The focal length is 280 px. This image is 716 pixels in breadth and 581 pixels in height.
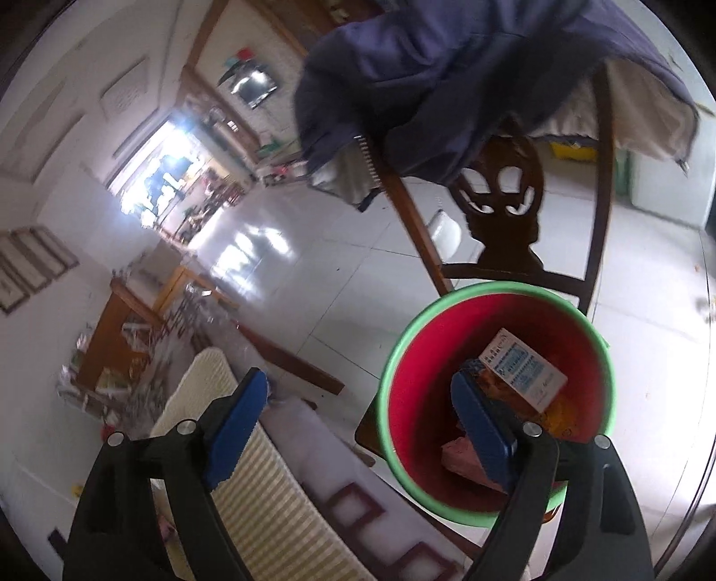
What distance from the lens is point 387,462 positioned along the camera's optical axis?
0.230m

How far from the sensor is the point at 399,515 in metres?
0.151

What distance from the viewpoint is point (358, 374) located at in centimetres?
113.2

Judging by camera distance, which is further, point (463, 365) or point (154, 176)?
point (154, 176)

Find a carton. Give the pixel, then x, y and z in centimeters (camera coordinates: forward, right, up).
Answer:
[522, 369], at (27.2, 18.9, -7.9)

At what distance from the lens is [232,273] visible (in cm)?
255.8

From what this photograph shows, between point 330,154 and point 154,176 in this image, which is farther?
point 154,176

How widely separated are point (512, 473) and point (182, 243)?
5345 millimetres

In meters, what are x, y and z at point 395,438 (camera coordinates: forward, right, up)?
(0.257, 0.038, -0.141)

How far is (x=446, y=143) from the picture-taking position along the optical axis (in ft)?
0.985

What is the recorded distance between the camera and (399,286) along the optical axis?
1.280 meters

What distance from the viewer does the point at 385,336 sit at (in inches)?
45.89

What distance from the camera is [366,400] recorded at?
1.044 metres

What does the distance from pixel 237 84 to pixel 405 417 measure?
3.575 m

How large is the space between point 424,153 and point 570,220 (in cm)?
104.1

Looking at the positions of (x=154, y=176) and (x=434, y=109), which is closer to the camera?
(x=434, y=109)

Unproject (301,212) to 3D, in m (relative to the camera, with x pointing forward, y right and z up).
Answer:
(2.382, -0.519, 0.809)

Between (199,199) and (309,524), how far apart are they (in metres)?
5.390
